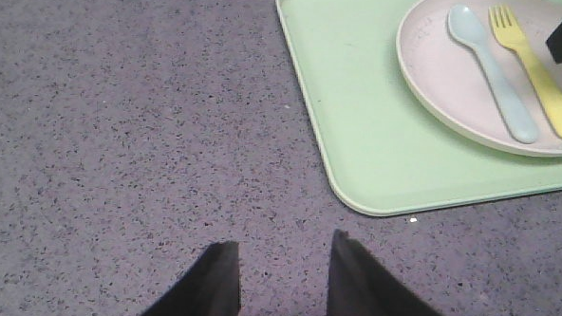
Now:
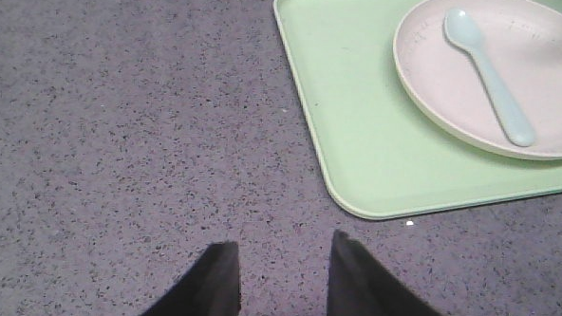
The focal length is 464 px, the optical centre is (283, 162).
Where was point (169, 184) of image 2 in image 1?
[172, 180]
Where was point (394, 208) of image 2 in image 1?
[398, 204]
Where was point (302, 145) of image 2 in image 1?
[305, 142]
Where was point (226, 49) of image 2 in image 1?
[228, 45]
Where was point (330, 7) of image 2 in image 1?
[333, 3]
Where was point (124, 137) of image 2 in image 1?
[127, 133]
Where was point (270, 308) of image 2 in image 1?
[273, 305]
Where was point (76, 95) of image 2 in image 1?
[78, 91]
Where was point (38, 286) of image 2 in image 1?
[41, 281]
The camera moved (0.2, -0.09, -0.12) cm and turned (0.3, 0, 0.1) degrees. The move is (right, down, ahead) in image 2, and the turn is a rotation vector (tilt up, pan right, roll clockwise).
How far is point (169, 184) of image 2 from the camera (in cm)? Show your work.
In image 1: (172, 180)
Lens distortion: small
With the camera's turn undone = (172, 180) rotated by (-0.3, 0, -0.1) degrees = (172, 183)
Shift in x = 172 − 169 = 3 px, too small to triangulate
Depth by eye ≈ 33.7 cm
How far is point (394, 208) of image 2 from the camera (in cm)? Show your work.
In image 1: (398, 204)
Lens distortion: small
With the camera's turn undone = (398, 204) rotated by (-0.3, 0, -0.1) degrees = (398, 206)
Shift in x = 398 − 394 = 4 px, too small to triangulate
Depth by eye ≈ 33.3 cm
